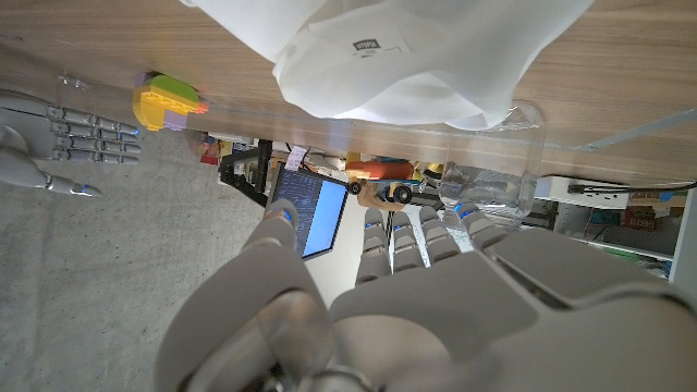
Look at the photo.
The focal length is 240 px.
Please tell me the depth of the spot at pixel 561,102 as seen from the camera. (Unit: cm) Along the camera's viewing axis, the spot at pixel 561,102 is 22.6 centimetres out.
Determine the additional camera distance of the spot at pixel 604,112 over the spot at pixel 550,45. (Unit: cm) Measured from the camera, the spot at pixel 604,112 sits behind the spot at pixel 550,45 by 7.1 centimetres.
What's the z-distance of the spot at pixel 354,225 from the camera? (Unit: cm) Along the camera's viewing axis, the spot at pixel 354,225 is 249.7 centimetres out.
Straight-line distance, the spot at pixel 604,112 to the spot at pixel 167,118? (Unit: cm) The vector from the spot at pixel 604,112 to the spot at pixel 167,118 has a length of 56.2 centimetres.
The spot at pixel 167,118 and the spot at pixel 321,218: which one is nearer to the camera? Comparing the spot at pixel 167,118 with the spot at pixel 321,218, the nearer to the camera is the spot at pixel 167,118.
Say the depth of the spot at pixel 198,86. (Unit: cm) Along the camera's viewing axis, the spot at pixel 198,86 is 36.9 centimetres out.
